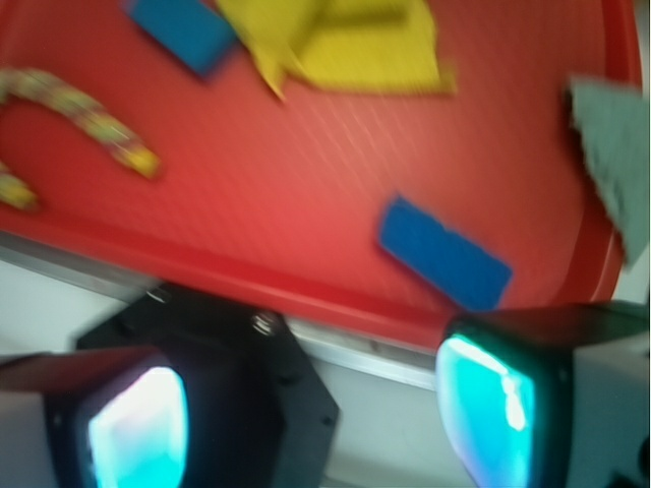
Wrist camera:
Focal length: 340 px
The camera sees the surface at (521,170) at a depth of 172 mm.
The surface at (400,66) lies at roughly 171 mm from the camera.
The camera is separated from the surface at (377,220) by 179 mm.
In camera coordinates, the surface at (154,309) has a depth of 176 mm.
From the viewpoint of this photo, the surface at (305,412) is 176 mm away.
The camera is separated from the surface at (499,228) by 173 mm.
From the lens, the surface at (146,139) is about 186 mm away.
